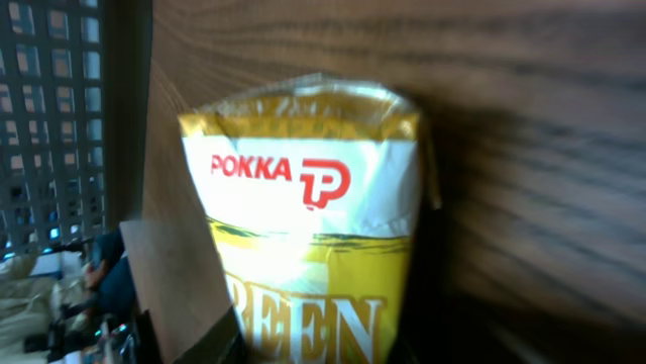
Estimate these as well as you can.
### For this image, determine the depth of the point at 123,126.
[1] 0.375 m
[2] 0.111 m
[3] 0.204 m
1

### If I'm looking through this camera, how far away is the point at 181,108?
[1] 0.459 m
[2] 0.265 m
2

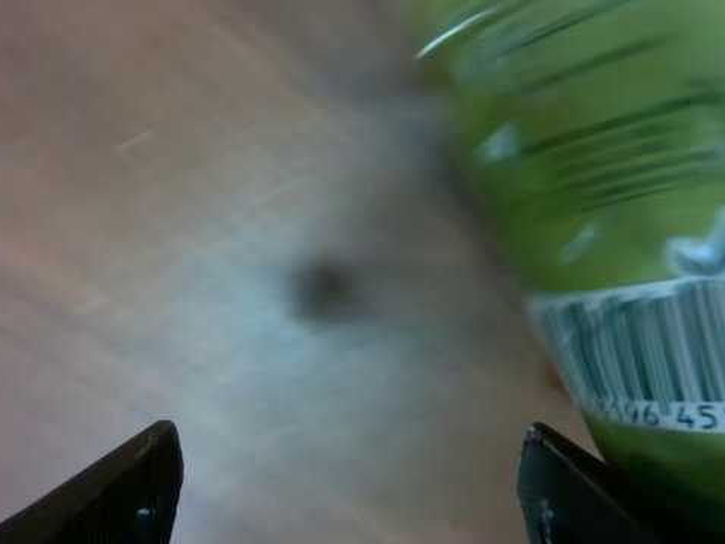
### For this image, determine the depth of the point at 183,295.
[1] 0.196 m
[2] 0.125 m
2

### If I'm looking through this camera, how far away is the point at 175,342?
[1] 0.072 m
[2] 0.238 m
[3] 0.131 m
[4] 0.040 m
3

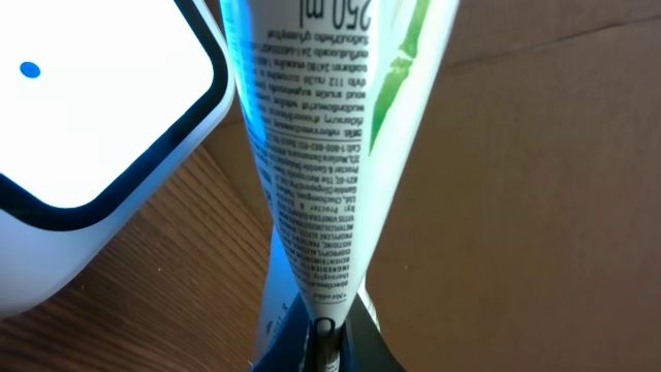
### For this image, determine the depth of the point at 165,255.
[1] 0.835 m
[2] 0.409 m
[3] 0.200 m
3

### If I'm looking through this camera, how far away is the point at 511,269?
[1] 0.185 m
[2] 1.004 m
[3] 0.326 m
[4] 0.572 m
3

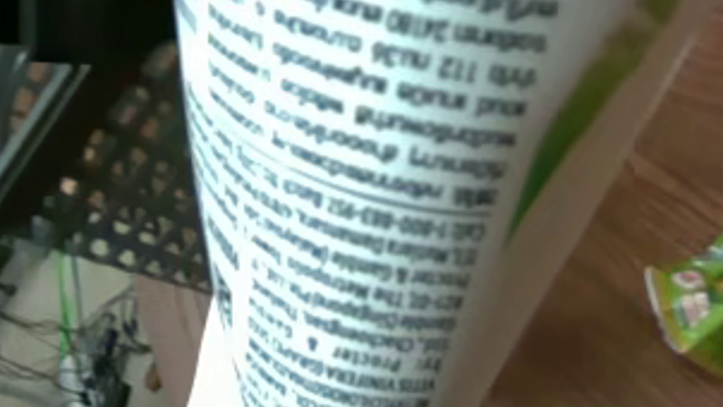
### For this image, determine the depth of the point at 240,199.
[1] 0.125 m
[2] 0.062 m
2

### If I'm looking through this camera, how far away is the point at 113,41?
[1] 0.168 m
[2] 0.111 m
1

